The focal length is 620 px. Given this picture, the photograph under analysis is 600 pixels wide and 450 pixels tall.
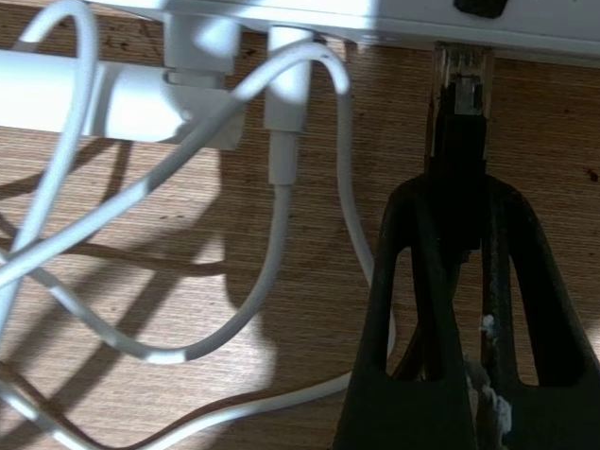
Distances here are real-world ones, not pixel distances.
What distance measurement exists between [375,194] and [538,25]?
0.169 feet

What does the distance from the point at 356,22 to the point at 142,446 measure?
11.1 centimetres

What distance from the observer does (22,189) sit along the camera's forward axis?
15.1 centimetres

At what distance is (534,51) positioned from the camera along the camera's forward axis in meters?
0.106

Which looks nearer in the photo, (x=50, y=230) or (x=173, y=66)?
(x=173, y=66)

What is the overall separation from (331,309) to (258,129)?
44mm

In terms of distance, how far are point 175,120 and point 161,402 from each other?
0.069 m

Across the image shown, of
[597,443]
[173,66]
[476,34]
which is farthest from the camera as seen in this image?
[173,66]

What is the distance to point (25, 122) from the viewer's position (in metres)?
0.132

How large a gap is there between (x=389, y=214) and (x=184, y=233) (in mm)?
54

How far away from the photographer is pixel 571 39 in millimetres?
99

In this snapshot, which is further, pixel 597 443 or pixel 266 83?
pixel 266 83

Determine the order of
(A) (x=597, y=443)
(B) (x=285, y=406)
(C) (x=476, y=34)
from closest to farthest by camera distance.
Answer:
(A) (x=597, y=443) < (C) (x=476, y=34) < (B) (x=285, y=406)

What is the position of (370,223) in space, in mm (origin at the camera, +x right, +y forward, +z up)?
(17, 137, 0)

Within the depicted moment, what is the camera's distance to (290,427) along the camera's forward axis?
148 millimetres

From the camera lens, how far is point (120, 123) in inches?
4.97

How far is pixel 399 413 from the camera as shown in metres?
0.078

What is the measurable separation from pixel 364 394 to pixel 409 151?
67 millimetres

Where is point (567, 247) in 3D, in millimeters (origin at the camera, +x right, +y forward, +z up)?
(60, 129, -5)

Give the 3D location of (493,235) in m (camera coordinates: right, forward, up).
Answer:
(0.034, 0.103, -0.002)

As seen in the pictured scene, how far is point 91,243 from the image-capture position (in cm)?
14.9

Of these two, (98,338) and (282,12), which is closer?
(282,12)

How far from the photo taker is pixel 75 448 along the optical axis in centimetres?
15.7
